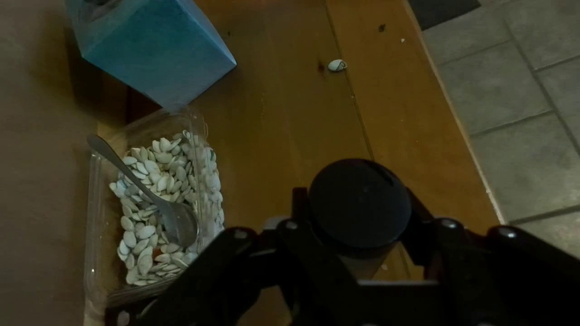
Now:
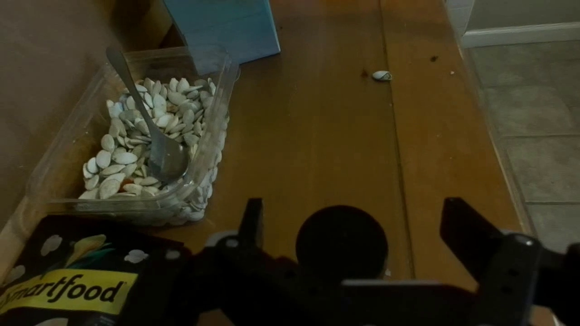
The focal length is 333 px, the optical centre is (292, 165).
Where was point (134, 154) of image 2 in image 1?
[152, 225]
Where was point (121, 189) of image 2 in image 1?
[154, 261]
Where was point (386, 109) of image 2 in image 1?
[349, 103]
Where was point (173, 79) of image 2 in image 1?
[154, 142]
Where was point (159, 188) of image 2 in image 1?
[183, 251]
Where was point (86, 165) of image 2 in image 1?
[119, 249]
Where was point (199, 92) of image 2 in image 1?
[181, 147]
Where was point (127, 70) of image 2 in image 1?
[112, 151]
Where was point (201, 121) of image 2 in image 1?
[193, 173]
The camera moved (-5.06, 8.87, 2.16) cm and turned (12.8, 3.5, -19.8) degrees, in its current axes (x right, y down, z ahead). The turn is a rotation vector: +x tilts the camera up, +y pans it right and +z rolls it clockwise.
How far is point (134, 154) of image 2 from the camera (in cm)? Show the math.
In image 1: (152, 225)
Lens distortion: small
With the camera's turn undone = (152, 225) rotated by (-12.8, -3.5, 19.8) degrees = (93, 247)
Shift in y = 247 − 154 = 93 px
Pixels from centre = 247 − 165 = 82 px
Depth = (focal length × move down − pixels from centre × move ahead) / shift = (333 × 8.87 − 82 × 2.16) / 93 = (2953.71 − 177.12) / 93 = 2776.59 / 93 = 29.9 cm
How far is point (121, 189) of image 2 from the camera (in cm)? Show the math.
In image 1: (154, 261)
Lens distortion: small
With the camera's turn undone = (154, 261) rotated by (-12.8, -3.5, 19.8) degrees = (77, 287)
Shift in y = 287 − 189 = 98 px
Pixels from centre = 287 − 165 = 122 px
Depth = (focal length × move down − pixels from centre × move ahead) / shift = (333 × 8.87 − 122 × 2.16) / 98 = (2953.71 − 263.52) / 98 = 2690.19 / 98 = 27.5 cm
